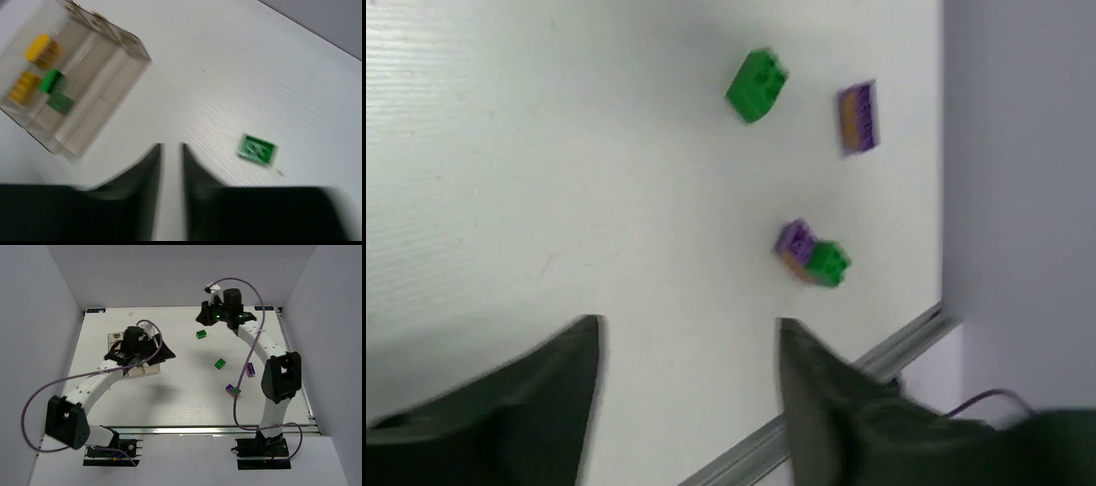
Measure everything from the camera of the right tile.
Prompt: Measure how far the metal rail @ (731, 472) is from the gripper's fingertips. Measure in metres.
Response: 0.359 metres.

